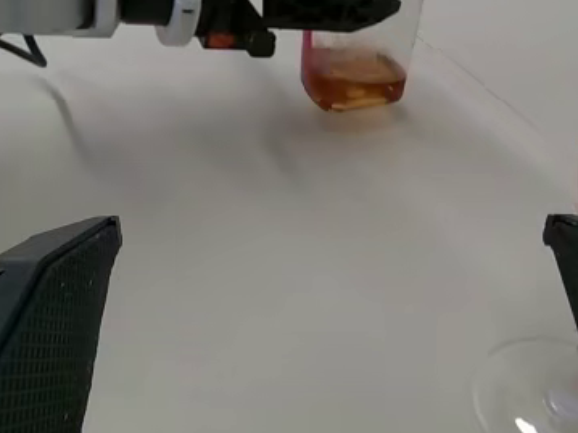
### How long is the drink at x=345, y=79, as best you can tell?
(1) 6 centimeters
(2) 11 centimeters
1

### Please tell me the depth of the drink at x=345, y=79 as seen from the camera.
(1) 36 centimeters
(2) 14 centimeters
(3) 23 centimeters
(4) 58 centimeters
1

